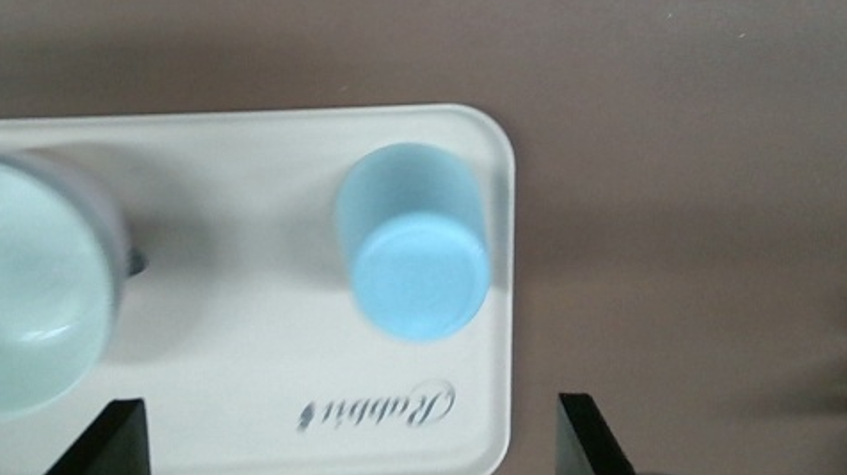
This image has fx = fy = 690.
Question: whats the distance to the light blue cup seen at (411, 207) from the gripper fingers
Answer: Around 11 cm

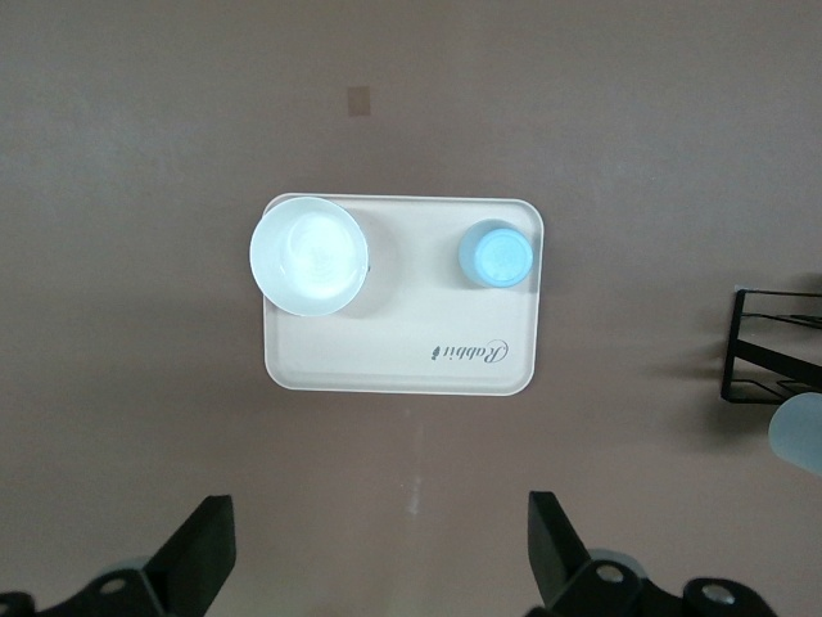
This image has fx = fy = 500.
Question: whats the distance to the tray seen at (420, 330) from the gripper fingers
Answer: Around 40 cm

